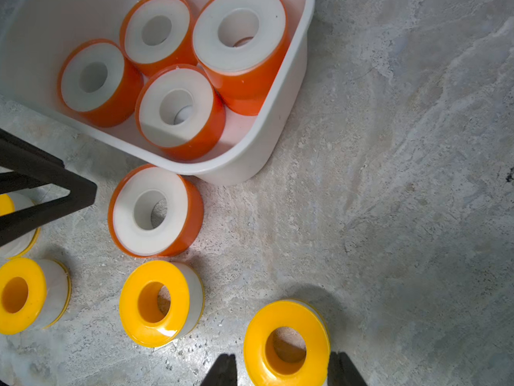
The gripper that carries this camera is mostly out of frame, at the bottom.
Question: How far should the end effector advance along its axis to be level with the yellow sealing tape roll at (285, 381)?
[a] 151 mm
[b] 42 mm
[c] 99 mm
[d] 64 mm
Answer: [b] 42 mm

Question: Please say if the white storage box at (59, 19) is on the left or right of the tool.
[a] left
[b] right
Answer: [a] left

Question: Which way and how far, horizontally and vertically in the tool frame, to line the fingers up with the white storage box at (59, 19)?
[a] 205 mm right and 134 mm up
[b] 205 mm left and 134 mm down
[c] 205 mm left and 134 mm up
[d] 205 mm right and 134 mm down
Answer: [c] 205 mm left and 134 mm up

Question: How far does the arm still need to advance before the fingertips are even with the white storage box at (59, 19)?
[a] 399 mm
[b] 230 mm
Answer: [b] 230 mm

